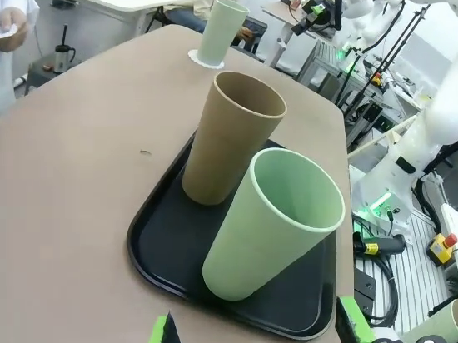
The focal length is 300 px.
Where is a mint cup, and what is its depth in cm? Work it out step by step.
Position in the image: (248, 260)
Opposite edges: (228, 211), (310, 249)
Size in the image = √((310 - 228)² + (249 - 211)²) = 90 px
Real size ≈ 7.3 cm
Depth = focal length · real size / size in the image = 300 · 7.3 / 90 = 24.3 cm
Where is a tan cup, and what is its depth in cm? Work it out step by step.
Position in the image: (236, 90)
Opposite edges: (185, 191), (259, 81)
Size in the image = √((259 - 185)² + (191 - 81)²) = 133 px
Real size ≈ 16.6 cm
Depth = focal length · real size / size in the image = 300 · 16.6 / 133 = 37.4 cm
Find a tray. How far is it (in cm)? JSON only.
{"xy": [172, 230], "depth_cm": 34.3}
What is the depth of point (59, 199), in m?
0.296
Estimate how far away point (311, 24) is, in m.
0.755
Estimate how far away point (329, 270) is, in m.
0.405
